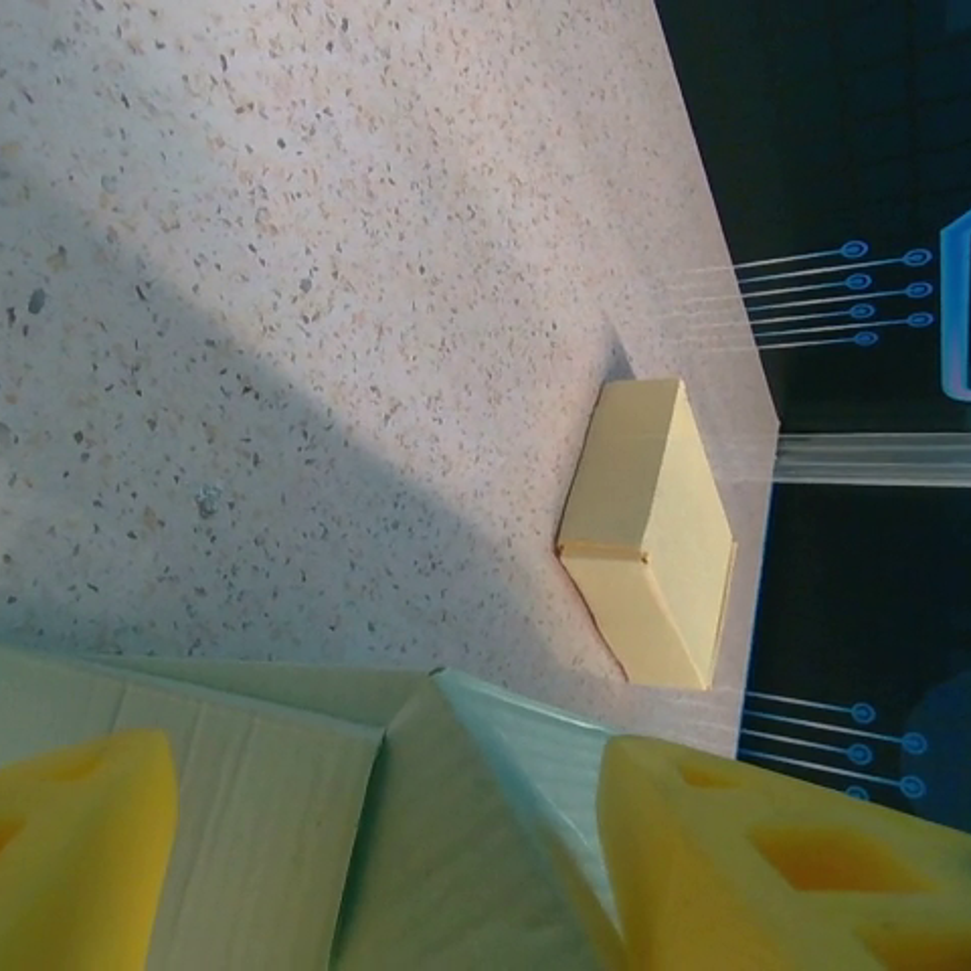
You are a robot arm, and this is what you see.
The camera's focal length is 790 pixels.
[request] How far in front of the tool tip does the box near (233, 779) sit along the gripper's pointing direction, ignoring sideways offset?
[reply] 0.8 in
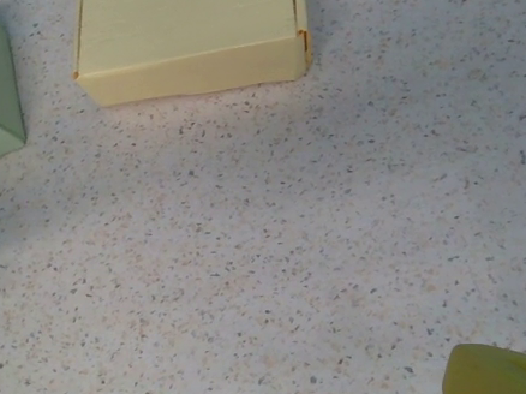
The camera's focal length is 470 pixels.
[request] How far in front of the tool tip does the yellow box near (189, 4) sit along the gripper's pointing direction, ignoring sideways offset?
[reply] 9.7 in
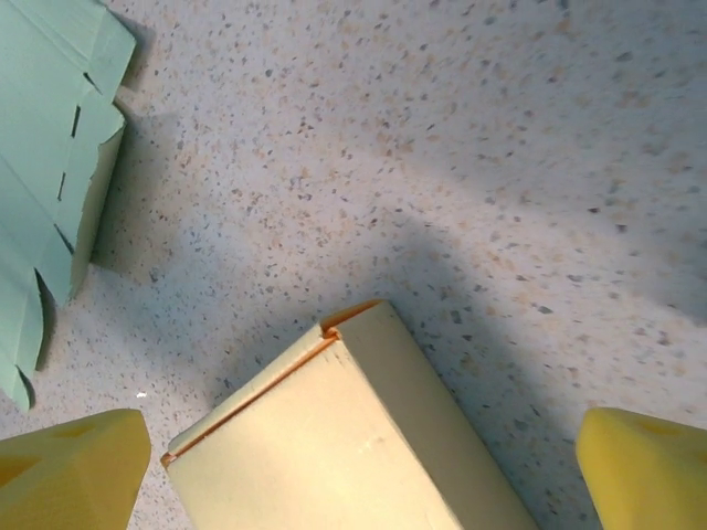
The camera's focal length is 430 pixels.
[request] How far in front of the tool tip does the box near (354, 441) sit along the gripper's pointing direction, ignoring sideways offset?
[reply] 0.9 in
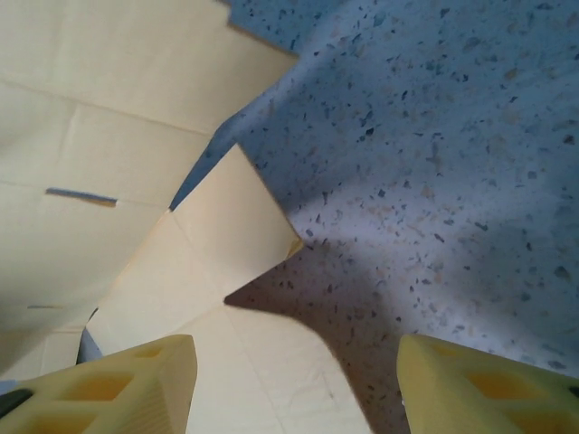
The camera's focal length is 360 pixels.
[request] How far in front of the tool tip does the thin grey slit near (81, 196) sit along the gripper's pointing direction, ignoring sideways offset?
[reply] 1.5 in
